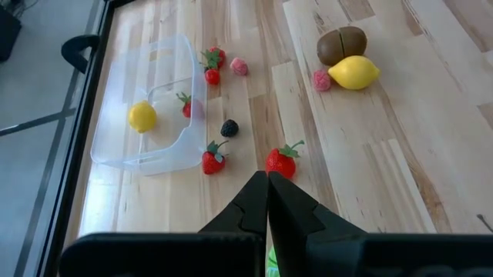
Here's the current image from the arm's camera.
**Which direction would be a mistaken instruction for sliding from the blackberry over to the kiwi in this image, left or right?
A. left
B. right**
A.

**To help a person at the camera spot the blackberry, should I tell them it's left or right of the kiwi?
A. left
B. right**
A.

